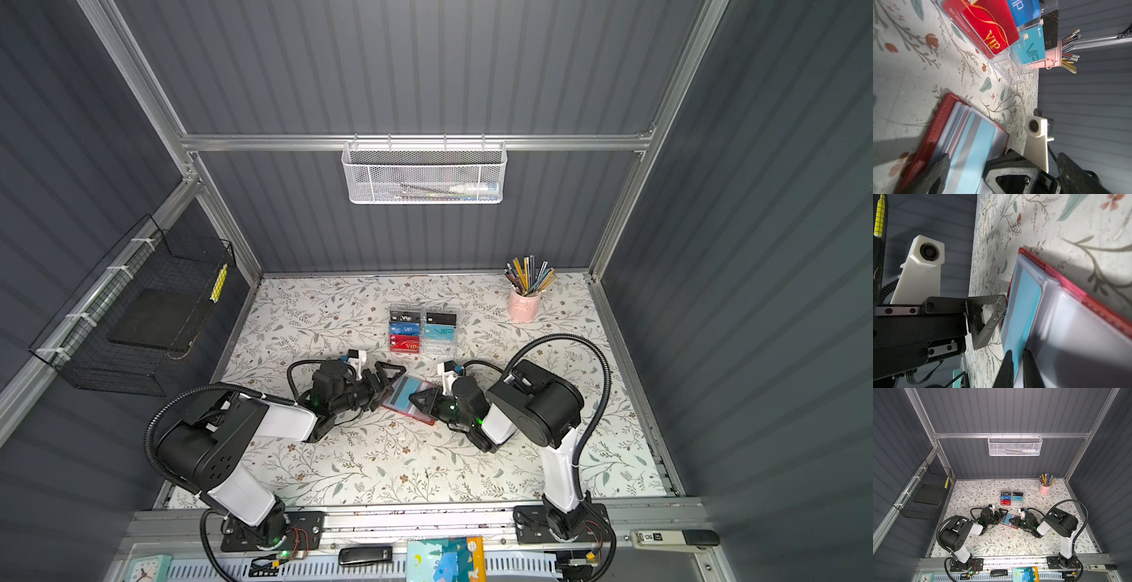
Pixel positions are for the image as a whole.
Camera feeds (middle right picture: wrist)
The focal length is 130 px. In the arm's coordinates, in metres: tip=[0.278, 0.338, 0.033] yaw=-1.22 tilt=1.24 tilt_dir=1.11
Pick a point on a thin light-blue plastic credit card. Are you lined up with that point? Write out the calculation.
Thin light-blue plastic credit card: pixel (1022, 306)
Going straight down, the gripper lands at: (1021, 357)
Error right in the image ~ 0.002 m
Error up in the image ~ 0.034 m
Image right, in the arm's axes = (cos(yaw), sin(yaw)) = (cos(-1.22), sin(-1.22)) = (0.344, -0.939)
Image up, in the arm's axes = (-sin(yaw), cos(yaw)) = (0.939, 0.344)
Move = error right * image right + error up * image up = 0.002 * (0.344, -0.939) + 0.034 * (0.939, 0.344) = (0.033, 0.010) m
New position = tip + move = (0.278, 0.338) + (0.033, 0.010) = (0.311, 0.348) m
Distance to move = sqrt(0.033**2 + 0.010**2) = 0.034 m
Lined up (within 0.02 m)? 0.034 >= 0.02, so no
